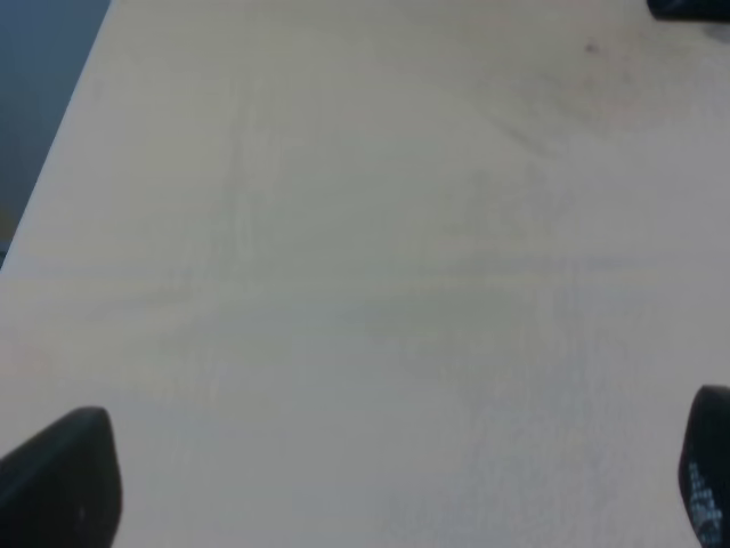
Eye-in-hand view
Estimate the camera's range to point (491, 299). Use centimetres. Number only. 36.1
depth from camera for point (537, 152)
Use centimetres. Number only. 41.3
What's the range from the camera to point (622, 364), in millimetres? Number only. 337
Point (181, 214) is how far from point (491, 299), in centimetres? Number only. 18.3
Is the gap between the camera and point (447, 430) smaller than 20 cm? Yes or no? No.
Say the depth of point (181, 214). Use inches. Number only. 15.9
